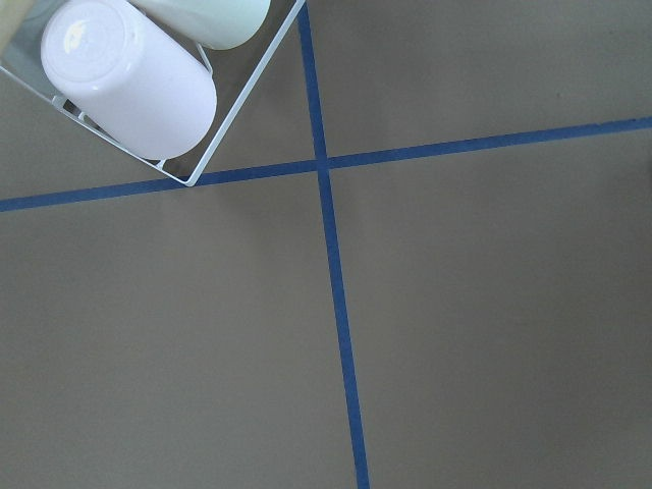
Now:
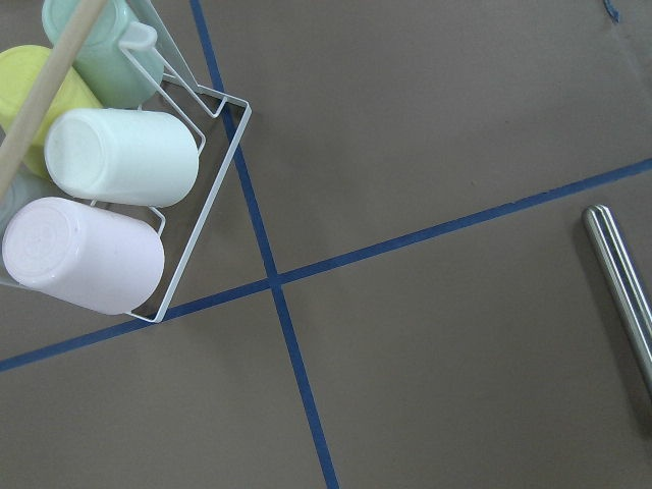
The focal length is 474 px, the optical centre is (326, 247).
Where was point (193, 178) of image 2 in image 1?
[259, 22]
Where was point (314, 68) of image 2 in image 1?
out of view
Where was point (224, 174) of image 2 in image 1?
[285, 33]
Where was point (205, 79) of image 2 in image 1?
out of view
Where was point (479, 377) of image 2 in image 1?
[521, 302]
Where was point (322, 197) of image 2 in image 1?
[390, 80]
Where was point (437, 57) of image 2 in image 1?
out of view
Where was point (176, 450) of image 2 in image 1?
[193, 321]
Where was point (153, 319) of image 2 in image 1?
[185, 181]
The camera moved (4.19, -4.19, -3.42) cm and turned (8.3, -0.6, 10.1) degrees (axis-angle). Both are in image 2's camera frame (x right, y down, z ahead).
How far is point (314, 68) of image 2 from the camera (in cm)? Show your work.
Match in image 1: out of view, so can't triangulate
Estimated depth ≈ 47.7 cm
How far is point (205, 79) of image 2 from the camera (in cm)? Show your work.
Match in image 1: out of view, so can't triangulate
Estimated depth ≈ 48.0 cm
